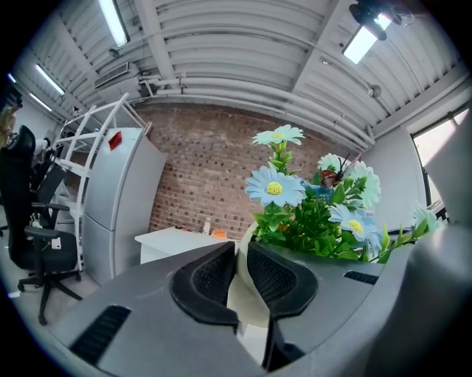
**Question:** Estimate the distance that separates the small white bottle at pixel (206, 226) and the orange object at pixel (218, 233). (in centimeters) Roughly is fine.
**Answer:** About 14 cm apart.

